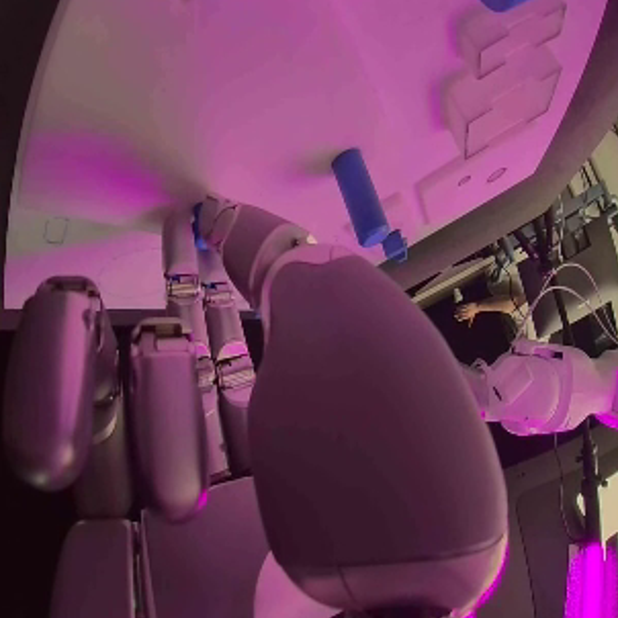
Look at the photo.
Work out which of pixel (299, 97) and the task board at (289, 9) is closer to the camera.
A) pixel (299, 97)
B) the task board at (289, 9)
B
